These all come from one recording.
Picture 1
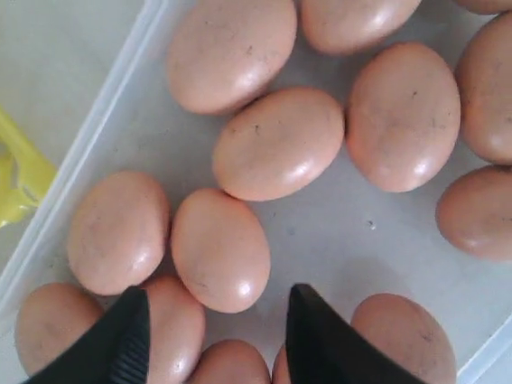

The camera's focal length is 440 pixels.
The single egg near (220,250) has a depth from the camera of 0.17 m.
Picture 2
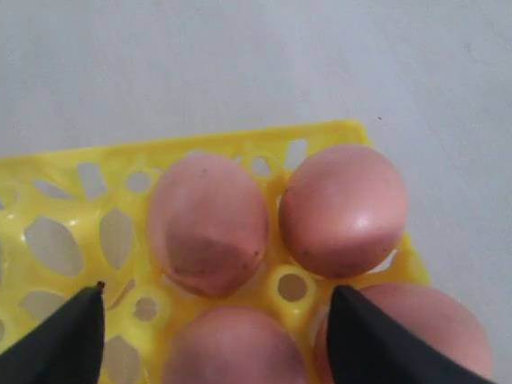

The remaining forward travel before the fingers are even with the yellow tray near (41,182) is 0.07 m.
